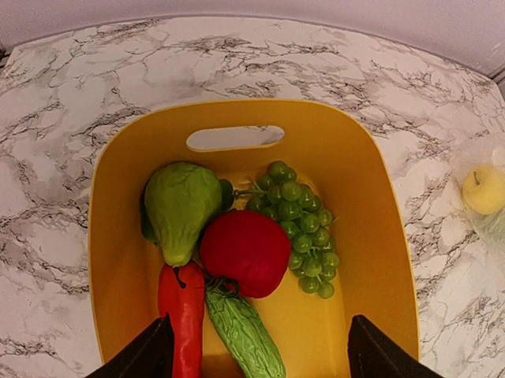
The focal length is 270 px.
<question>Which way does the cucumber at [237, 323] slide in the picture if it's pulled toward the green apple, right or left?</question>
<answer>Right</answer>
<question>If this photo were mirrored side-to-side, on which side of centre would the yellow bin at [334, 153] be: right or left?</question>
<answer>Left</answer>
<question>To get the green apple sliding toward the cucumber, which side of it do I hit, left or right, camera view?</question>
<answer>Right</answer>
